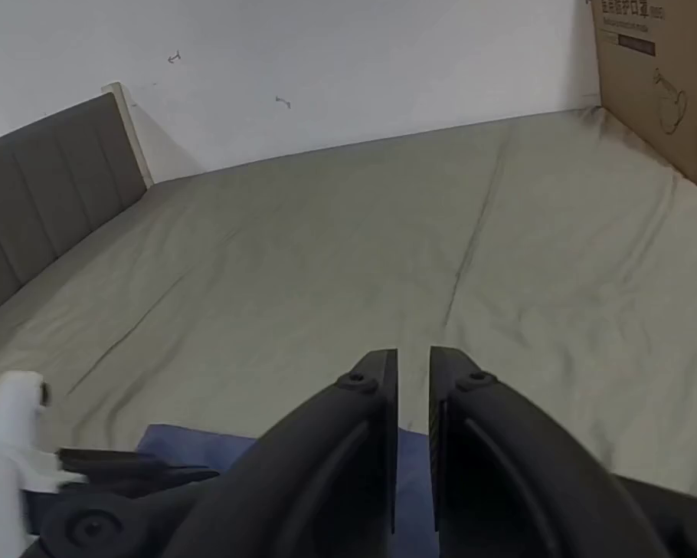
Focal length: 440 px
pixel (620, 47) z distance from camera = 76cm
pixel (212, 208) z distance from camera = 104cm
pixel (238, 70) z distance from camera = 118cm
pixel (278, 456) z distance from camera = 7cm
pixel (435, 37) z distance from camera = 102cm
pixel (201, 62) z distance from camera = 119cm
